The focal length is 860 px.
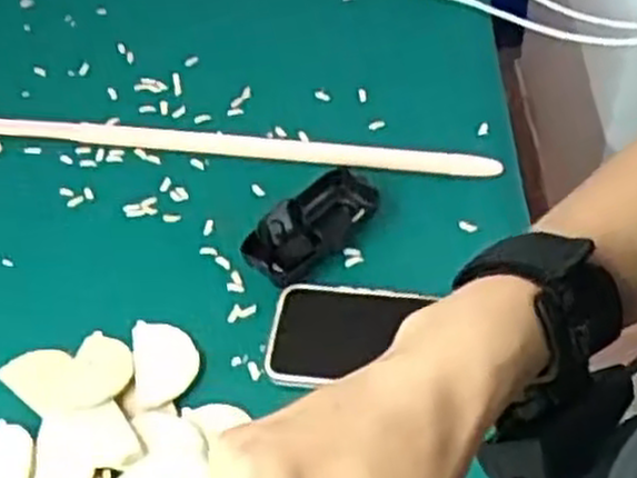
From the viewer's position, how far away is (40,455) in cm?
55.5

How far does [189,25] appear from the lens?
2.722 feet

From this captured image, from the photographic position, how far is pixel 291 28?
830 mm

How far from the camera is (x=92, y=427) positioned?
561 mm

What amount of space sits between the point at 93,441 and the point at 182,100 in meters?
0.33

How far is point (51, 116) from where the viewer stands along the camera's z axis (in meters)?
0.76

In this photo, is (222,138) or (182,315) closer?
(182,315)

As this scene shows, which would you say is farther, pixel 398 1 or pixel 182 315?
pixel 398 1

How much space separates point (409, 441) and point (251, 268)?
1.270 ft

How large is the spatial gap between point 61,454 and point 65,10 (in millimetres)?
489

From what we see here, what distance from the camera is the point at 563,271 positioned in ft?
0.97

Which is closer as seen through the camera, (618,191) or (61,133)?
(618,191)

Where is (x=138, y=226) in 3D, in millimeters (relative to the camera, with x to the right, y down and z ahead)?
(-142, -10, 682)

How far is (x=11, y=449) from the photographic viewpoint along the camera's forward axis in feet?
1.83

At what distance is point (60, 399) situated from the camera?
0.58 metres

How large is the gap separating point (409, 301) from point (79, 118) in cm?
34.5

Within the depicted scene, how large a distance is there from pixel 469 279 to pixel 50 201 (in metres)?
0.47

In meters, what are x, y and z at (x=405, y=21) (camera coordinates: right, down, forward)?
(0.085, -0.212, 0.835)

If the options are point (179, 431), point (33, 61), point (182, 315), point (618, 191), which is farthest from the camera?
point (33, 61)

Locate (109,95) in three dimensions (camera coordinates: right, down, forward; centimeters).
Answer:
(-18.9, -13.0, 78.0)

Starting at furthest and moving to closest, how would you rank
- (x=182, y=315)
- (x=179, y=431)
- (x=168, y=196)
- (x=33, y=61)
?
(x=33, y=61), (x=168, y=196), (x=182, y=315), (x=179, y=431)

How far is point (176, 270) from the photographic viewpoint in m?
0.65

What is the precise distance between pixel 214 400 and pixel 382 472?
338 millimetres
